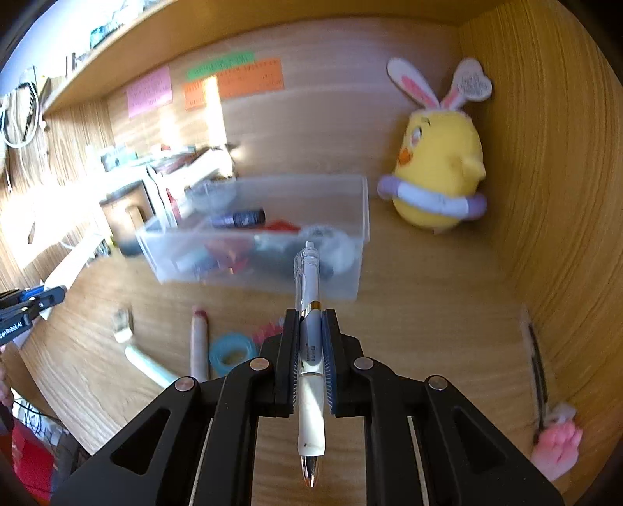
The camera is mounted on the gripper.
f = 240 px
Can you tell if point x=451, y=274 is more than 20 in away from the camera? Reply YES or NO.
NO
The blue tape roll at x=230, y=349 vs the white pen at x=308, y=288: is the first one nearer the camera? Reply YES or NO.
NO
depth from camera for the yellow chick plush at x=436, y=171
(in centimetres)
24.8 cm
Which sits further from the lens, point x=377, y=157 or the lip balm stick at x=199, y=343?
point x=377, y=157
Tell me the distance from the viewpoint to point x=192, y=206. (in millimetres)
337 mm
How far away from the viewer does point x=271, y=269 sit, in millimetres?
228 mm
